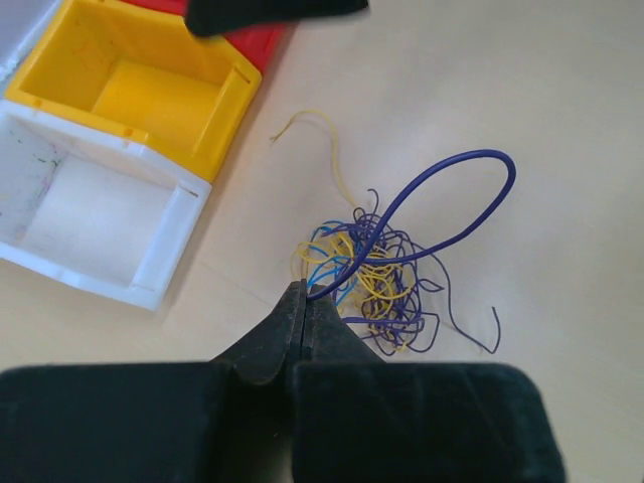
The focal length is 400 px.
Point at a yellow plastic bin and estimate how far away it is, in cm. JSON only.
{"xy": [117, 67], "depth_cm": 42.0}
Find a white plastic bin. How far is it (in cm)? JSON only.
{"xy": [99, 211], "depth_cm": 37.9}
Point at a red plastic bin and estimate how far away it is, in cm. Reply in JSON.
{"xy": [256, 42], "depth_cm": 36.7}
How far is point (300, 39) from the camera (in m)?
0.421
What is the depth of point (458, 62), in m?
0.405
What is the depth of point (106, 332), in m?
0.357
